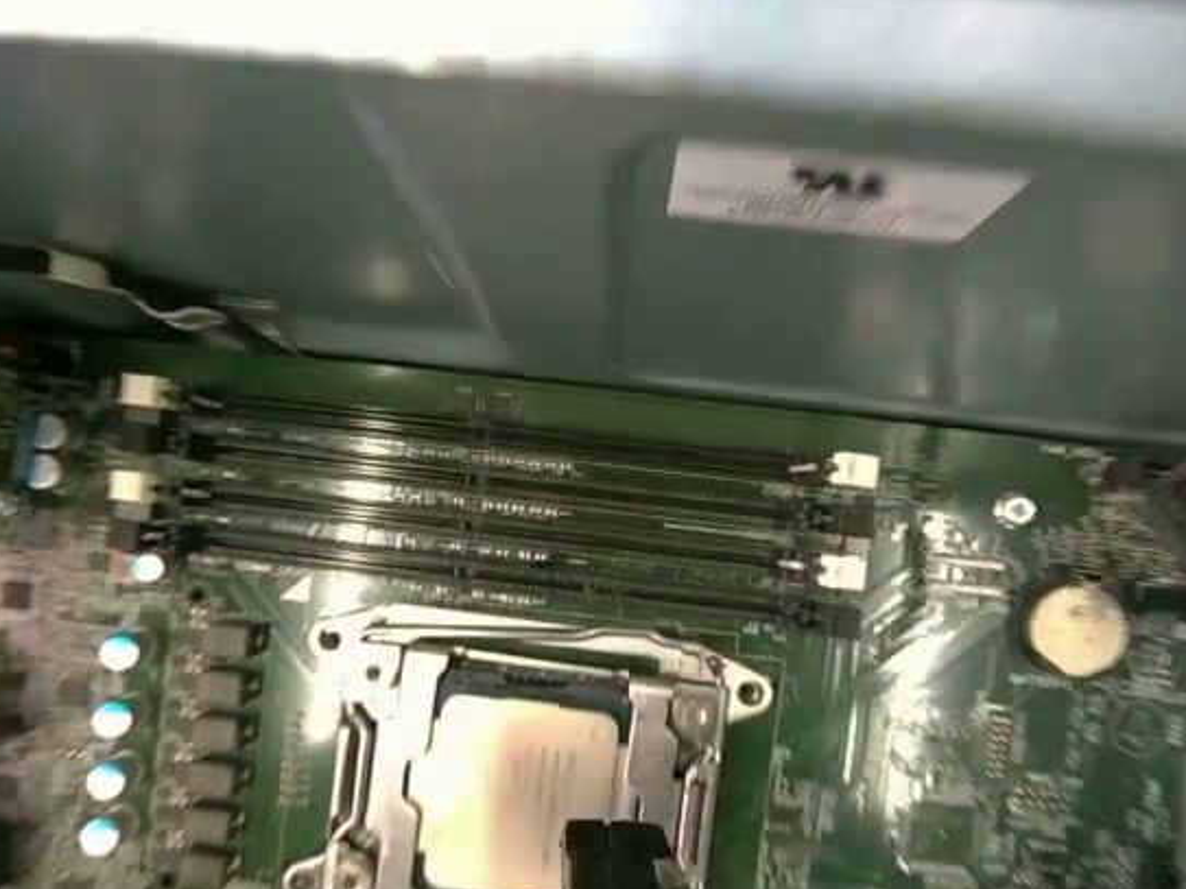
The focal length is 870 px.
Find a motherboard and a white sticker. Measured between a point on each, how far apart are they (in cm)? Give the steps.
Motherboard: pixel (261, 656), depth ≈ 19.9 cm
White sticker: pixel (844, 193), depth ≈ 8.1 cm
Gap in the image plane ≈ 11.3 cm
Depth gap = 19.9 - 8.1 = 11.8 cm
Straight-line distance = √(gap in the image plane² + depth gap²) = √(11.3² + 11.8²) = 16.3 cm
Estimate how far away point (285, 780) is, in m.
0.199
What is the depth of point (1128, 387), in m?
0.143
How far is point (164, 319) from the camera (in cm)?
18.4
